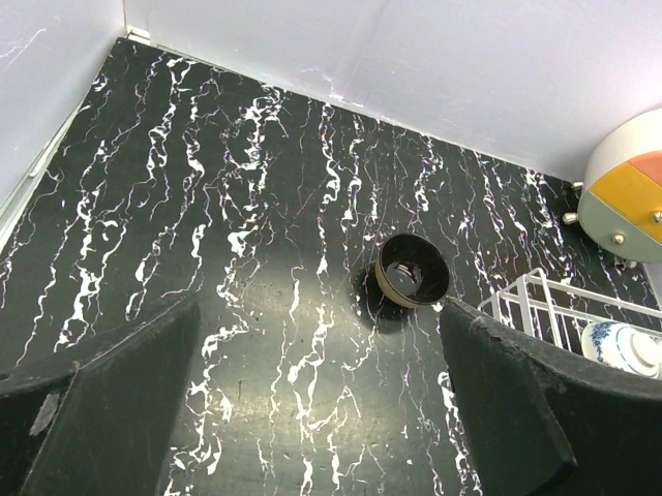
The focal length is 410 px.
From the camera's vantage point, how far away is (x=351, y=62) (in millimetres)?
719

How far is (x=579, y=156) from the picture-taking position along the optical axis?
861mm

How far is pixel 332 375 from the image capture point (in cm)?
51.2

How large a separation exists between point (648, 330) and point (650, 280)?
17.8 cm

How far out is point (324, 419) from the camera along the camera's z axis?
483mm

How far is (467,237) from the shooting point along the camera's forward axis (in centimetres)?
71.7

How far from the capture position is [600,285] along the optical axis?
77.7 centimetres

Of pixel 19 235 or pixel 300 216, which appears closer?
pixel 19 235

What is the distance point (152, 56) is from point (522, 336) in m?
0.753

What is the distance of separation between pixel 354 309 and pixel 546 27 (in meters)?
0.555

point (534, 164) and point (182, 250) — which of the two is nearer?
point (182, 250)

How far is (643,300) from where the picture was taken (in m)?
0.800

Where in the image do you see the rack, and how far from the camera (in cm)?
(527, 304), 54.6 cm

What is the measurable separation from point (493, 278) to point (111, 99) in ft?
2.215

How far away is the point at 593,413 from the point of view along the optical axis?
0.062 meters

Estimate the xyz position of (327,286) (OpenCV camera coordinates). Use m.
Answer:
(0.006, 0.050, 0.572)

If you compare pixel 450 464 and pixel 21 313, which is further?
pixel 450 464

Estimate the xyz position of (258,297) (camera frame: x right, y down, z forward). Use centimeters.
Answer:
(-8.5, 6.0, 53.0)
